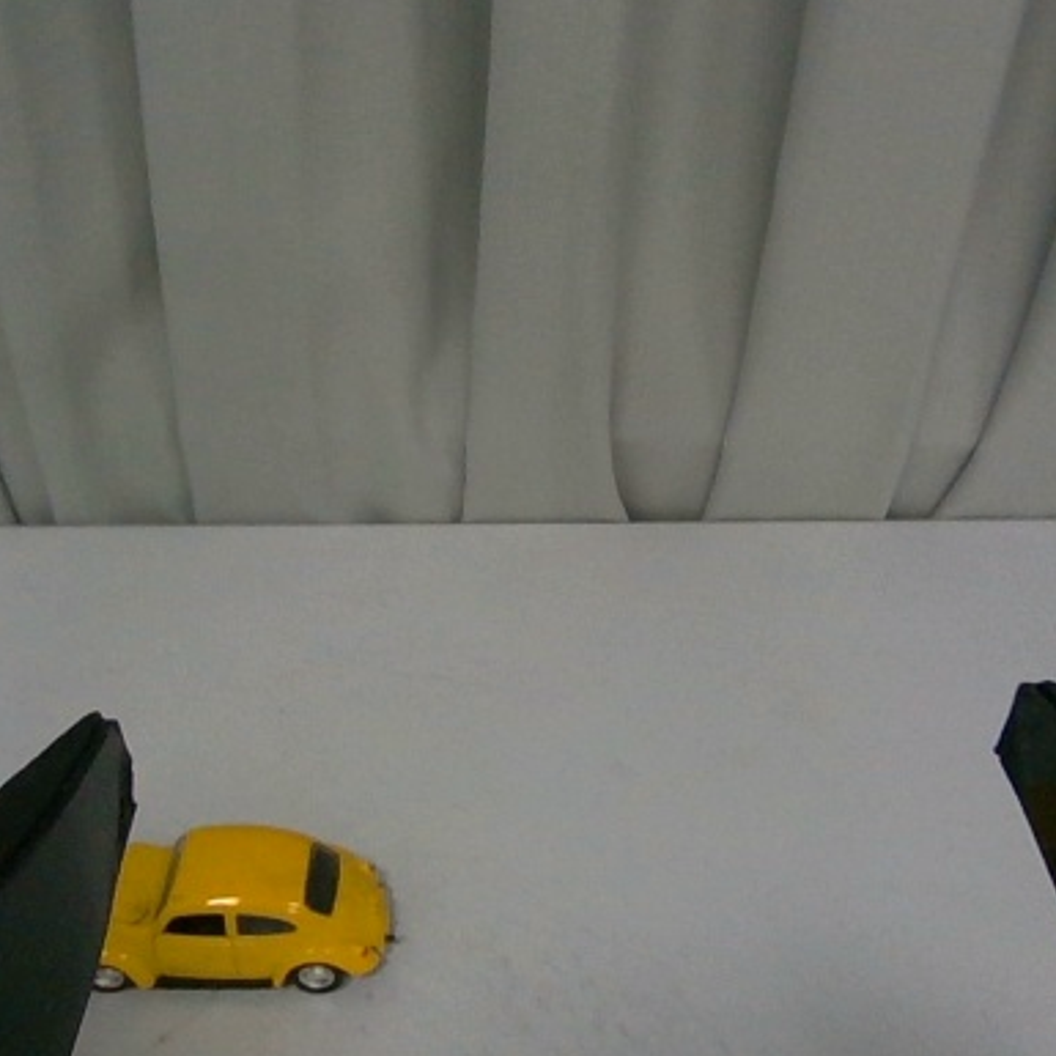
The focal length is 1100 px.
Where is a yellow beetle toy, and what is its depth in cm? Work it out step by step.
Position in the image: (240, 909)
Endpoints: (244, 826), (244, 983)
Size in pixels = 983 − 826 = 157 px
Real size ≈ 4.7 cm
Depth = focal length × real size ÷ size in pixels = 1100 × 4.7 ÷ 157 = 32.9 cm
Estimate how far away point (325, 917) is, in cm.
33.7
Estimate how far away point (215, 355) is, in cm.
49.7
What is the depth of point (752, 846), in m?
0.39
